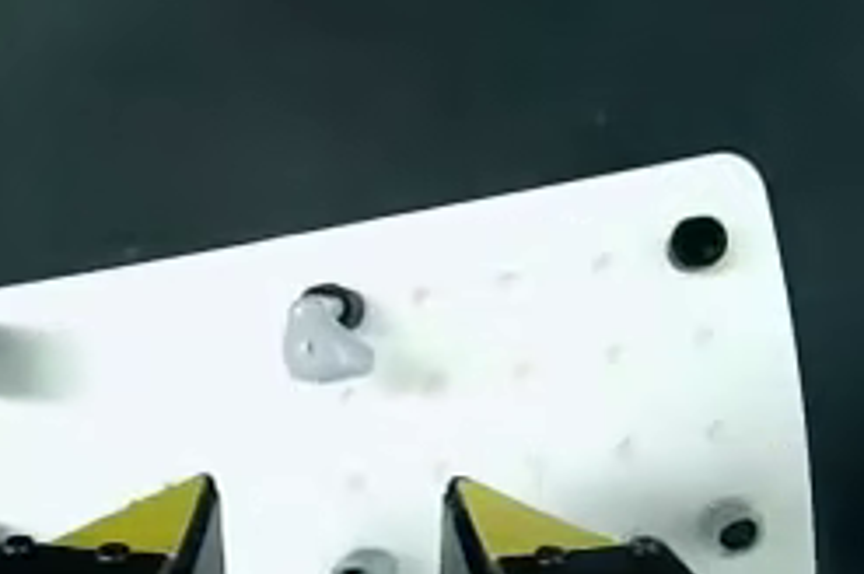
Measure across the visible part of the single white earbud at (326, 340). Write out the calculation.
Real size ≈ 1.7 cm
Edge pixels: (316, 290), (334, 379)
Apparent size = √((334 − 316)² + (379 − 290)²) = 91 px
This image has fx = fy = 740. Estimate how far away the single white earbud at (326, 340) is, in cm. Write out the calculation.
Depth = focal length × real size ÷ apparent size = 740 × 1.7 ÷ 91 = 13.8 cm
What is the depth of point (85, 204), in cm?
20.9
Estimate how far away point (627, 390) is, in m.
0.144
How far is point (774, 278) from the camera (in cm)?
13.9
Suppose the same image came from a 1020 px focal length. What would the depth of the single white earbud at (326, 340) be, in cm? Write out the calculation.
Depth = focal length × real size ÷ apparent size = 1020 × 1.7 ÷ 91 = 19.1 cm
